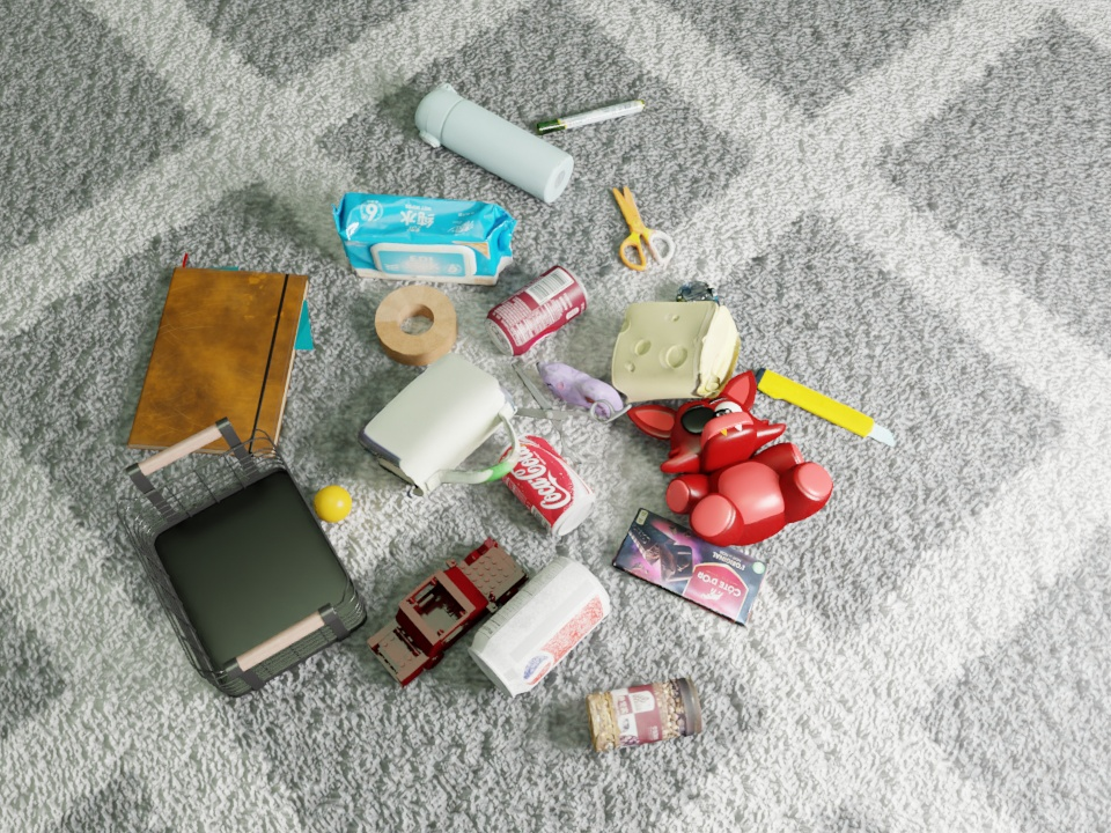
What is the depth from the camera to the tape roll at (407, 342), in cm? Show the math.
Edges: (374, 325), (457, 325)
Physical span parallel to the image plane ≈ 9.6 cm
Span in the image = 457 - 374 = 83 px
Focal length ≈ 1060 px
Depth = focal length * physical span / span in the image = 1060 * 9.6 / 83 = 122.6 cm
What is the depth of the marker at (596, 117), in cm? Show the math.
Edges: (535, 131), (645, 103)
Physical span parallel to the image plane ≈ 14.7 cm
Span in the image = sqrt((645 - 535)^2 + (131 - 103)^2) = 114 px
Depth = focal length * physical span / span in the image = 1060 * 14.7 / 114 = 136.7 cm
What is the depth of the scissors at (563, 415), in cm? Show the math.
Edges: (511, 365), (623, 414)
Physical span parallel to the image plane ≈ 13.4 cm
Span in the image = sqrt((623 - 511)^2 + (414 - 365)^2) = 122 px
Depth = focal length * physical span / span in the image = 1060 * 13.4 / 122 = 116.4 cm
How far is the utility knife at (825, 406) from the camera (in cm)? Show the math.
Edges: (755, 376), (894, 438)
Physical span parallel to the image plane ≈ 17.3 cm
Span in the image = sqrt((894 - 755)^2 + (438 - 376)^2) = 152 px
Depth = focal length * physical span / span in the image = 1060 * 17.3 / 152 = 120.6 cm
